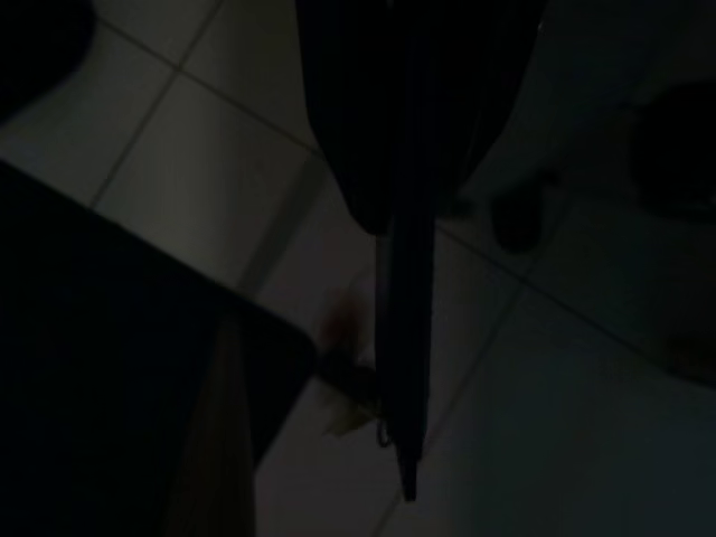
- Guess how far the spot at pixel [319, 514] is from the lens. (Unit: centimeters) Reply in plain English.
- From the lens, the spot at pixel [319, 514] is about 67 cm away.
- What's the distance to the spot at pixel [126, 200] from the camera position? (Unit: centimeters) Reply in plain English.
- The distance between the lens and the spot at pixel [126, 200] is 63 cm.
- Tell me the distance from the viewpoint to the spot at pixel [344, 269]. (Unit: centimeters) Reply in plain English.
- By my estimate, the spot at pixel [344, 269] is 65 cm from the camera.
